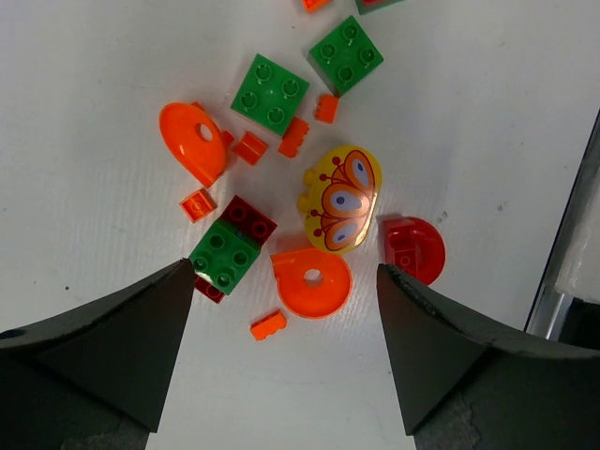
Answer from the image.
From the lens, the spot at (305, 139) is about 9 inches away.
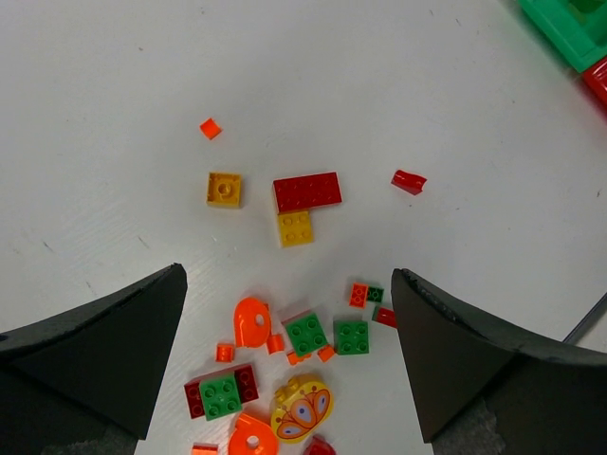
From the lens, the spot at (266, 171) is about 16 inches away.
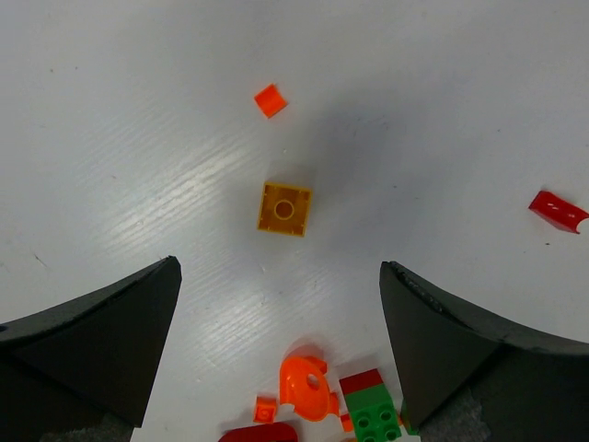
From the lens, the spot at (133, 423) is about 4 inches away.
